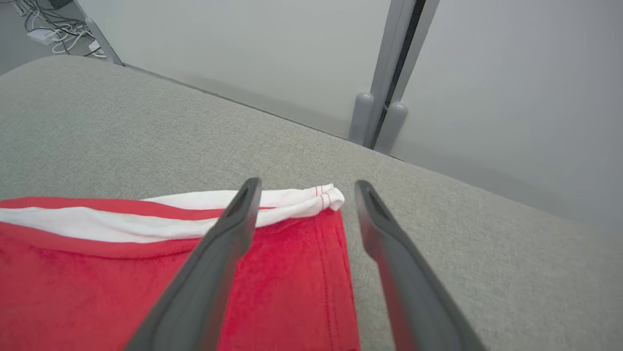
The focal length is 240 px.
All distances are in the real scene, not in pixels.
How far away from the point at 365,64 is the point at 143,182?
1.356 ft

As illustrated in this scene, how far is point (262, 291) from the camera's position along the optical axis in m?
0.165

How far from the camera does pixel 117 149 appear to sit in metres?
0.256

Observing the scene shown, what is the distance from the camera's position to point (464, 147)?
492mm

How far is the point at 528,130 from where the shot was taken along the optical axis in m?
0.404

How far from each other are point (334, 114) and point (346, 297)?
485 millimetres

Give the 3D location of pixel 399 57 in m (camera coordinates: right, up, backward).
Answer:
(0.162, 0.208, -0.434)

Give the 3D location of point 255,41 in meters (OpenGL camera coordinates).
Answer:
(-0.122, 0.293, -0.535)

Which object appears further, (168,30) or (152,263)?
(168,30)

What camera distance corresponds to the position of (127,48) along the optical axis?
2.656 ft

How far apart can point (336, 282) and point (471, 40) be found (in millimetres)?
397

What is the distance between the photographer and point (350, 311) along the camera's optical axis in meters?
0.159

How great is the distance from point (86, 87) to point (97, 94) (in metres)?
0.031

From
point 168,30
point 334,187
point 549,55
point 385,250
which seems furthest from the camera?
point 168,30

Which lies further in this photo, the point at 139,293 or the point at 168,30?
the point at 168,30

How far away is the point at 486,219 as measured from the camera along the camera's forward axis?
22.2 centimetres

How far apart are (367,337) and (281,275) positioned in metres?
0.071

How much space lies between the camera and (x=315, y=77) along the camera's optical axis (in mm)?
531

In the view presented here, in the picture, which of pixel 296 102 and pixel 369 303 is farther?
pixel 296 102

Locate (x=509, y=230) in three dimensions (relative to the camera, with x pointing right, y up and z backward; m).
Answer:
(0.183, -0.053, -0.215)

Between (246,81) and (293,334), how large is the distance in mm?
635

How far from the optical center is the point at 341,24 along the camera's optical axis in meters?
0.419

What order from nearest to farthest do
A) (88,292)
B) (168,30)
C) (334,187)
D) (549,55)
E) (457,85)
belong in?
(88,292) < (334,187) < (549,55) < (457,85) < (168,30)
